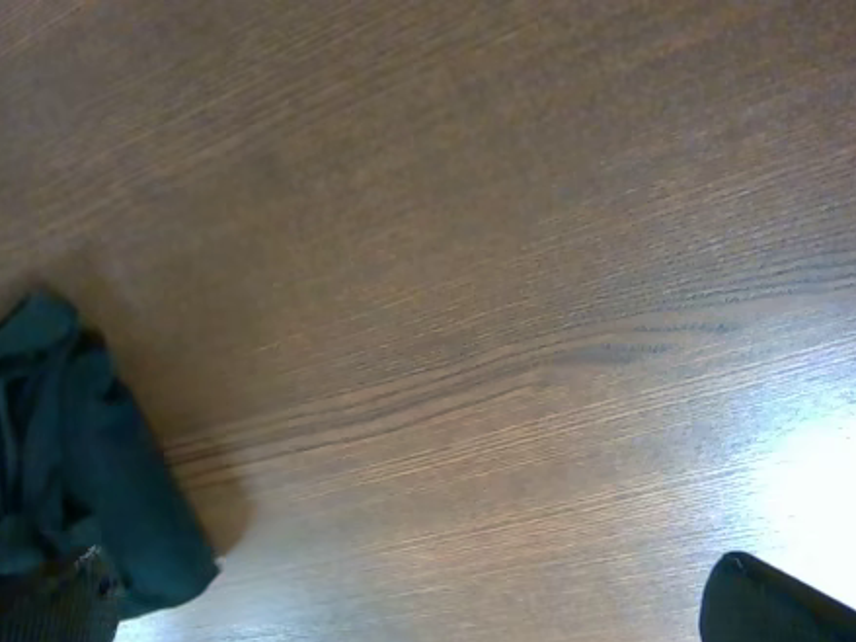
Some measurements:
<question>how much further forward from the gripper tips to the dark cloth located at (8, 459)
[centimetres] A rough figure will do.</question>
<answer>23</answer>
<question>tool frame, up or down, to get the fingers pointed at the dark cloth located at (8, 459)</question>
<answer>down</answer>
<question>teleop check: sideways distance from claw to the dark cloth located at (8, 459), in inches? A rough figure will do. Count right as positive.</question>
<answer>-9</answer>
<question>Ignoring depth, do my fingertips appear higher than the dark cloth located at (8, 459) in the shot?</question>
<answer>no</answer>
